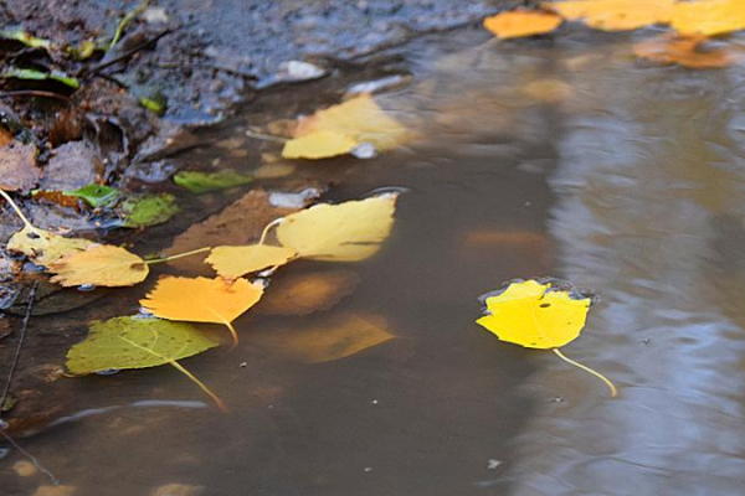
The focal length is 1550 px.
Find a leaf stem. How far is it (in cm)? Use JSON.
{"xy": [178, 256], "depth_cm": 68.8}
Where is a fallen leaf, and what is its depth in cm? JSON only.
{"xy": [139, 347], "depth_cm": 62.3}
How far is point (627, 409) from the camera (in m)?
0.581
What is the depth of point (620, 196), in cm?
71.2
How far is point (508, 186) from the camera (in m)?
0.725
